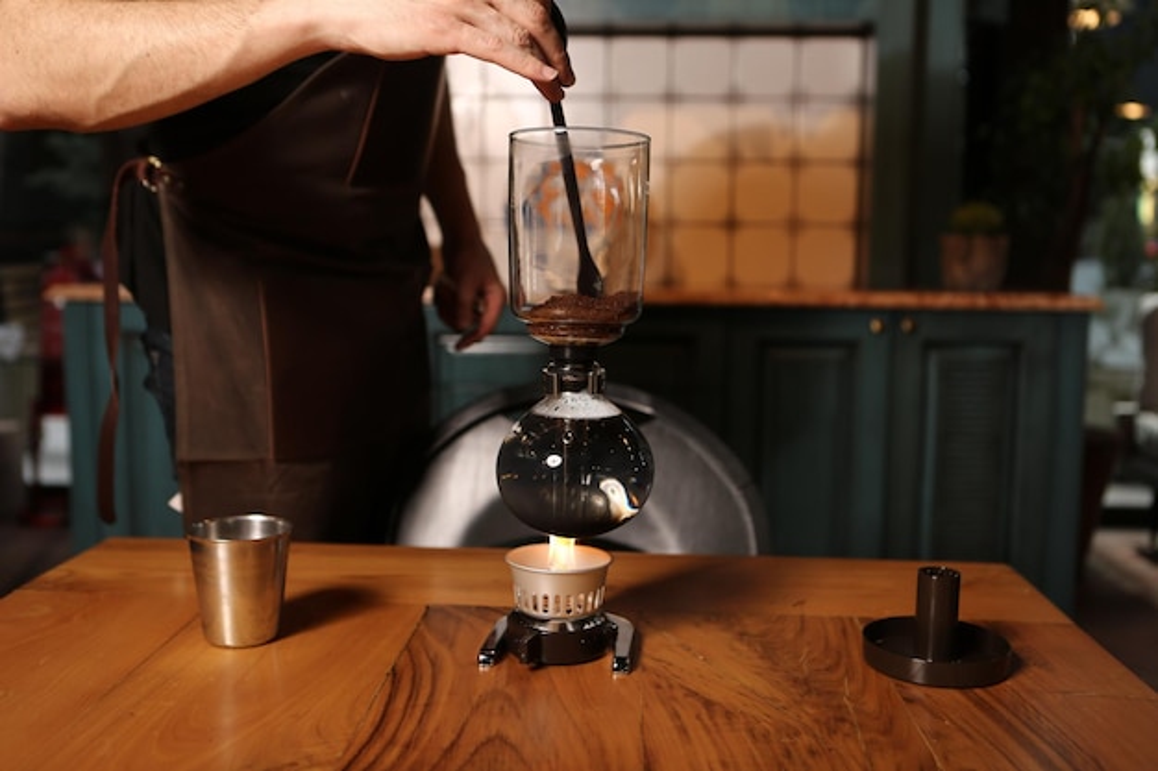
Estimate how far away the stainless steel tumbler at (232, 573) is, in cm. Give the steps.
Edge pixels: (239, 515), (239, 648)
Real span ~ 9.3 cm
Span in the image = 648 - 515 = 133 px
Focal length ~ 1160 px
Distance = focal length * real span / span in the image = 1160 * 9.3 / 133 = 81.1 cm
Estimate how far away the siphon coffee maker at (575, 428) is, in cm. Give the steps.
Edge pixels: (592, 126), (561, 665)
Real span ~ 38.7 cm
Span in the image = sqrt((592 - 561)**2 + (665 - 126)**2) = 540 px
Distance = focal length * real span / span in the image = 1160 * 38.7 / 540 = 83.1 cm
